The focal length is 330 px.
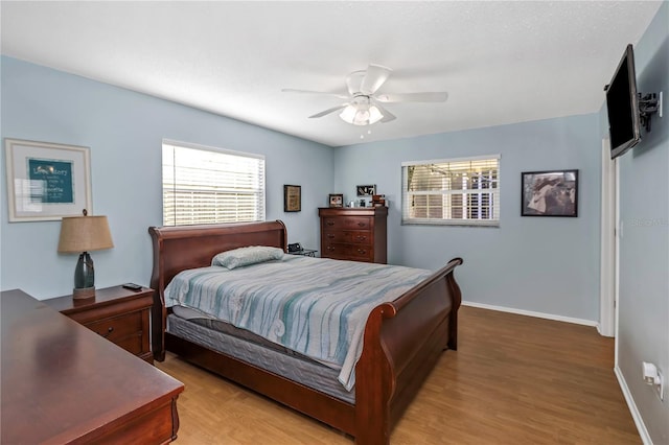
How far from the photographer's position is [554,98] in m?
3.29

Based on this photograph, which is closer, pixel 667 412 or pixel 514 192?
pixel 667 412

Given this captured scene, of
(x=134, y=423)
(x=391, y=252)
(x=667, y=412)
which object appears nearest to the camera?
(x=134, y=423)

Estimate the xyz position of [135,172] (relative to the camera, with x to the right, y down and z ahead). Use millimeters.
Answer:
(-1860, -464, 3064)

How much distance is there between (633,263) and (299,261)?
9.35 ft

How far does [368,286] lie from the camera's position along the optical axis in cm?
258

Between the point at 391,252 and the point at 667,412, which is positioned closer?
the point at 667,412

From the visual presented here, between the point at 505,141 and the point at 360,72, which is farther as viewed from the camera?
the point at 505,141

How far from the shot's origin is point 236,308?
247cm

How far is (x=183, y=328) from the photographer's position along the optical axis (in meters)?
2.91

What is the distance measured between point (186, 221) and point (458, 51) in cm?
304

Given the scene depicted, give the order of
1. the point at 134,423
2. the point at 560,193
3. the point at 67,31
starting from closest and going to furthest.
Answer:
the point at 134,423 → the point at 67,31 → the point at 560,193

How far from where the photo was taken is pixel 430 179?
16.3 ft

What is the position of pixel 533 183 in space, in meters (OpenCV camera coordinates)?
(2.51, -0.49, 4.13)

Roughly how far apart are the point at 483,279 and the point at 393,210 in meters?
1.64

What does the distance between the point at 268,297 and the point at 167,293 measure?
1.25 metres

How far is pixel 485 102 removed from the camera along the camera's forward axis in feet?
11.1

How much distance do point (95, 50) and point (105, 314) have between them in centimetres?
188

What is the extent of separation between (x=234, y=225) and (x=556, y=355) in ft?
11.7

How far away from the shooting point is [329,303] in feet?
7.02

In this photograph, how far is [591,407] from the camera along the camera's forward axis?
2.27 meters

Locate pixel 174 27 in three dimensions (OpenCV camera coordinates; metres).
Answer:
(-0.97, -1.17, 1.97)

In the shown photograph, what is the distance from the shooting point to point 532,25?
197cm
